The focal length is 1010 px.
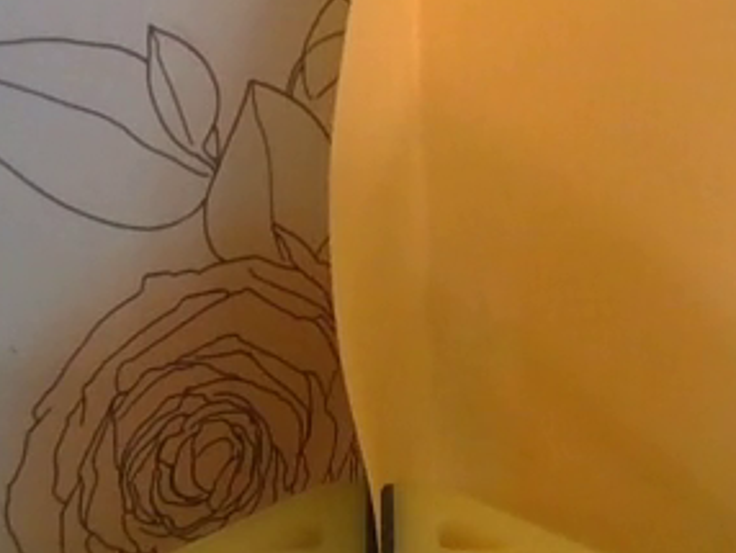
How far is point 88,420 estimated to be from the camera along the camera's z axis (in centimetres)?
8.6

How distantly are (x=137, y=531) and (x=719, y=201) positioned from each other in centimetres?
6.5

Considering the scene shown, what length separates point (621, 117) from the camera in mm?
100

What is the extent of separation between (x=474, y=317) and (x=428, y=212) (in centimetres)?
1.2

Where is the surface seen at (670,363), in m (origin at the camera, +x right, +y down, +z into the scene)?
(0.032, 0.009, 0.107)

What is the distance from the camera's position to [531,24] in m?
0.099

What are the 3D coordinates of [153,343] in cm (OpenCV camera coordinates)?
(-1.9, 0.6, 8.9)

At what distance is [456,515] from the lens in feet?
0.279

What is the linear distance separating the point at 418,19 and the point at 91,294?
4.2 centimetres

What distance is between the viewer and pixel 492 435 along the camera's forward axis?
11.1cm

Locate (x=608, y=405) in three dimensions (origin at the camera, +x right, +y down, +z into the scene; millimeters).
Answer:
(25, 13, 108)

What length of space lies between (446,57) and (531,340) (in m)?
0.031

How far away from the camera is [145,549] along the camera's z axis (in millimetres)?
93

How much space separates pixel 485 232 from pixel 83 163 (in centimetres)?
4.3

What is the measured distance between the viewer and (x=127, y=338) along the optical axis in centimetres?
8.7

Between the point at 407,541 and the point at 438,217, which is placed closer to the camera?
the point at 407,541

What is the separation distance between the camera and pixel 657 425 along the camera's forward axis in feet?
0.357

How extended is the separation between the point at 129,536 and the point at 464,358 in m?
0.038

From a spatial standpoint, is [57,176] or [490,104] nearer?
[57,176]

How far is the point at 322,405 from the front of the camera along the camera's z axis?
0.103 meters

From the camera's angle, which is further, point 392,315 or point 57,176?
point 392,315
